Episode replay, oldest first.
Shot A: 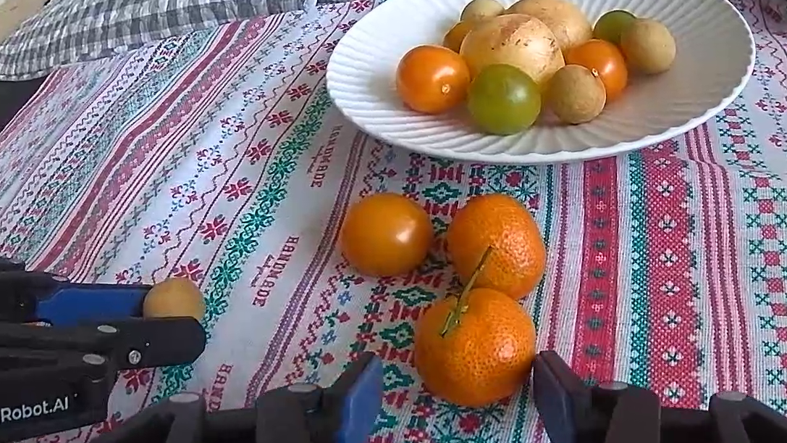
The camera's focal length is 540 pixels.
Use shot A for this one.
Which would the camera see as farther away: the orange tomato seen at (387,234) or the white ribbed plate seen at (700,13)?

The white ribbed plate

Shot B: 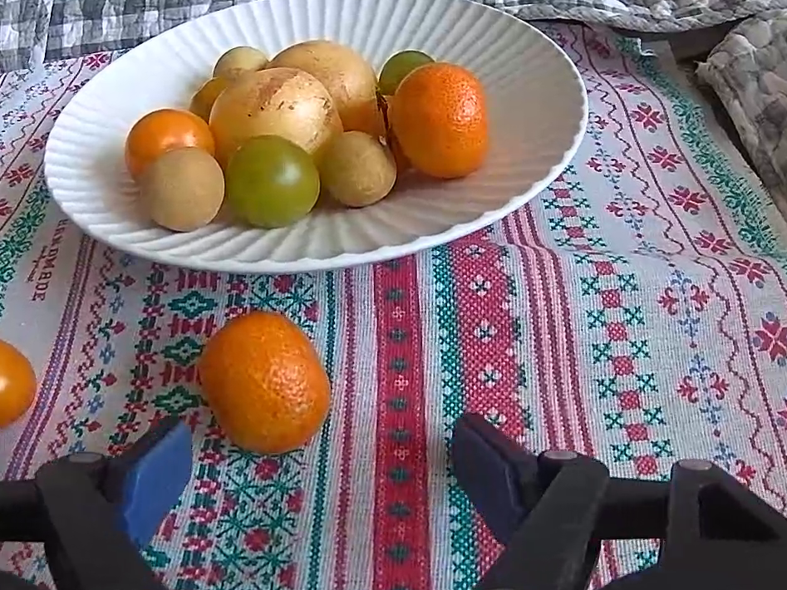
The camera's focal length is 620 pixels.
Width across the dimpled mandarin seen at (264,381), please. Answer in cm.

3.1 cm

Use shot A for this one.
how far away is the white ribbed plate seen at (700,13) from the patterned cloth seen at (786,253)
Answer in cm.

14.3 cm

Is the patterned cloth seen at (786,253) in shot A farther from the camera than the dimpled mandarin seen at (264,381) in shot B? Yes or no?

Yes

